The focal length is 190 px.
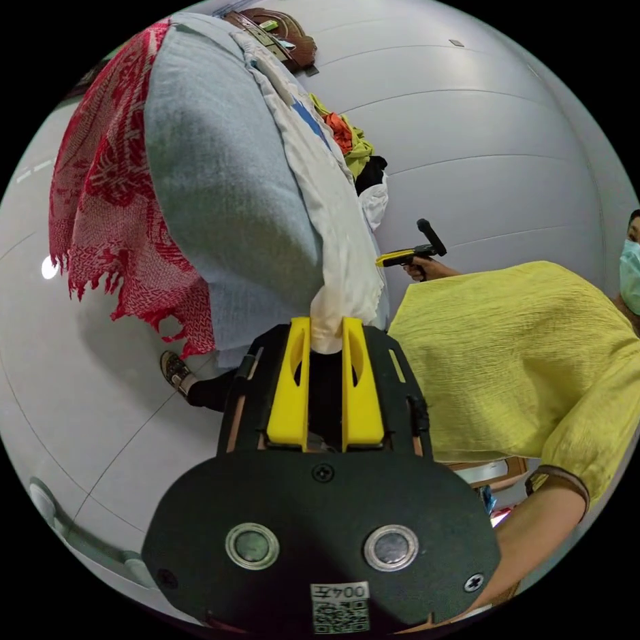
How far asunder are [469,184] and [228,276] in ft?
5.227

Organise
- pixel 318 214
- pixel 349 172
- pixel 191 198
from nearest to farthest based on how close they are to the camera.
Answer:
pixel 191 198
pixel 318 214
pixel 349 172

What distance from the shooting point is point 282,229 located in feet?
0.415

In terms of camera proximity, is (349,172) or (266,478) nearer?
(266,478)

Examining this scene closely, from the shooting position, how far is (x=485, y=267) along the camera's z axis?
111.7 cm

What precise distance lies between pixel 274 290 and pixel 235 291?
4.2 cm

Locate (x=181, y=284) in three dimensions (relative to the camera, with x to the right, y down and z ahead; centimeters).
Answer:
(-15.3, -4.0, 17.8)

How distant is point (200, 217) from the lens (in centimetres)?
10.2

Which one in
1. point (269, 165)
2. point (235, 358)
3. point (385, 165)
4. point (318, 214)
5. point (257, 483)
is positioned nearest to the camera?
point (257, 483)

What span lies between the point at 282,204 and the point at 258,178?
0.087 ft

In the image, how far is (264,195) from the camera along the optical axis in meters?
0.107

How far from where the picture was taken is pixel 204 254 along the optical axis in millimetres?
131

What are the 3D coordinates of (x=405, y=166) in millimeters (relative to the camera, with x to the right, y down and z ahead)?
(572, -1045, 974)

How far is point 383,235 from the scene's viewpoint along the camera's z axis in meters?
1.275

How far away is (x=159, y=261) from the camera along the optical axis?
133 mm

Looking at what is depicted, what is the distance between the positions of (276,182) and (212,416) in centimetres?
103.3

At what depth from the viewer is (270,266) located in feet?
0.502

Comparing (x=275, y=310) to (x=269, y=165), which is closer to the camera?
(x=269, y=165)

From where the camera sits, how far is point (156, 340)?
650 millimetres

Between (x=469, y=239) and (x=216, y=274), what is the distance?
159.2 centimetres

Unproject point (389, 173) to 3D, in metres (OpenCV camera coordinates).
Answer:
(0.467, -1.007, 1.036)

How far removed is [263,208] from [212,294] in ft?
0.383

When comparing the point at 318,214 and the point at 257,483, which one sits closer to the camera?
the point at 257,483
